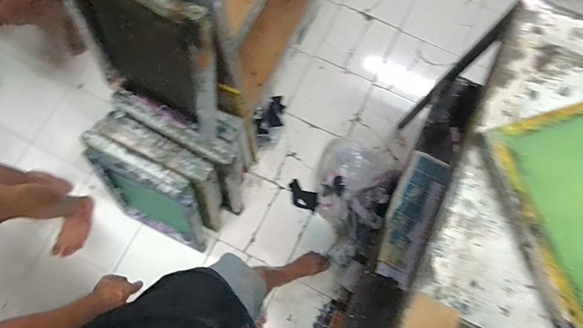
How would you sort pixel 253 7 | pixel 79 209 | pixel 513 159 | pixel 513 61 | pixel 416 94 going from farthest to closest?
pixel 416 94 → pixel 79 209 → pixel 253 7 → pixel 513 61 → pixel 513 159

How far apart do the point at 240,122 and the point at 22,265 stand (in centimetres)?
106.6

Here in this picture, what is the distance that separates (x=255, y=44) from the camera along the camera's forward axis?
1043 mm

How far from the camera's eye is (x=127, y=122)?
38.60 inches

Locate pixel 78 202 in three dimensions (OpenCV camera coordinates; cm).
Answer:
(-79.9, 14.4, 126.4)

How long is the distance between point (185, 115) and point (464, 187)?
29.05 inches

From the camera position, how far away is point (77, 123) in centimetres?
145.1

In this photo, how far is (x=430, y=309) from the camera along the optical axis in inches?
22.10

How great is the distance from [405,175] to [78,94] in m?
1.391

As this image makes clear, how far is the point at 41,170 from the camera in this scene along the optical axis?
1385 mm

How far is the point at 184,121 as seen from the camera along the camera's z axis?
3.148 feet

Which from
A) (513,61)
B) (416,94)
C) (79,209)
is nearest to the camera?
(513,61)

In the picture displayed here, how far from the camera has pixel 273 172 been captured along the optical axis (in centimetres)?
141.8

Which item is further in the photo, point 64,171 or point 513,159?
point 64,171

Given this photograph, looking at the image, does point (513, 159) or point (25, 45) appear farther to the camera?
point (25, 45)

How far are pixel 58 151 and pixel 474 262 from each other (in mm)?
1562

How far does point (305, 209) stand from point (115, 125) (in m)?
0.746

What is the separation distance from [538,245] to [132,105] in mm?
987

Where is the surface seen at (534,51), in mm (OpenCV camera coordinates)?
(463, -215, 644)

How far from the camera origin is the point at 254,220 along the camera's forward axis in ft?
4.458

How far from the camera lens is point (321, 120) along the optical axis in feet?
4.743

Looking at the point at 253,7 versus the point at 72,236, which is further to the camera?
the point at 72,236

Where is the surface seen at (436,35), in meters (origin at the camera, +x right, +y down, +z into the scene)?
(0.653, -0.577, 1.516)
